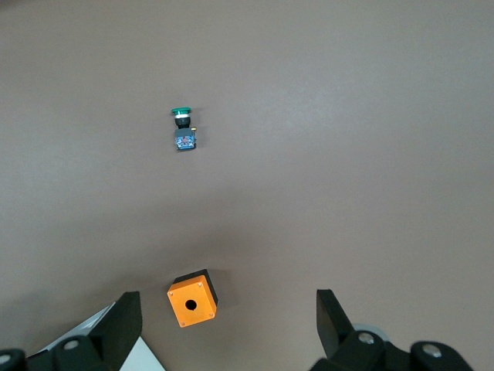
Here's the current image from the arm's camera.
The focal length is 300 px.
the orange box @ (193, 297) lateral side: left
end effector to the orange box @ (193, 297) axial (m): 0.387
